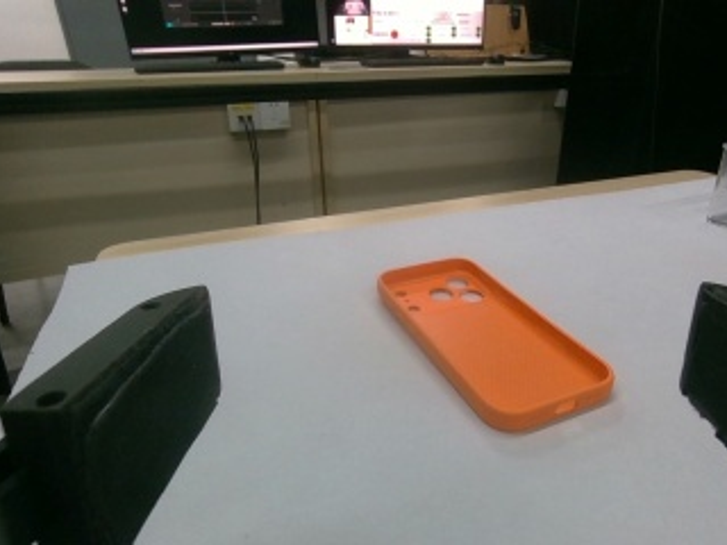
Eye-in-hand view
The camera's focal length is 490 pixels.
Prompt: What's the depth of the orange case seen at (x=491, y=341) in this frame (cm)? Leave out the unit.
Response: 27.8

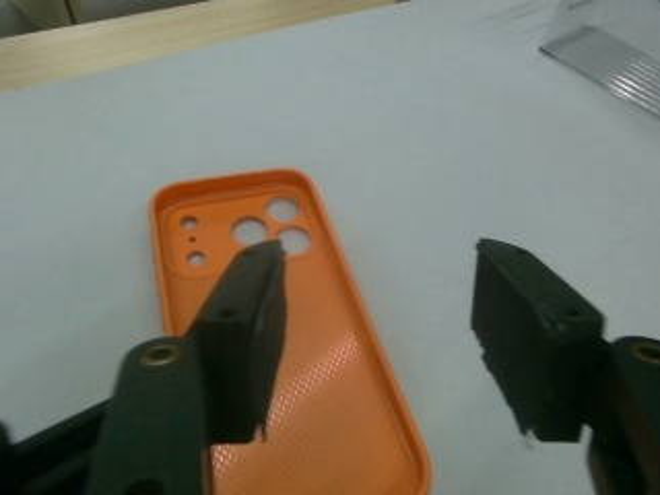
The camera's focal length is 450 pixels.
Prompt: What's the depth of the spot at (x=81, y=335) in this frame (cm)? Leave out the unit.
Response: 16.5

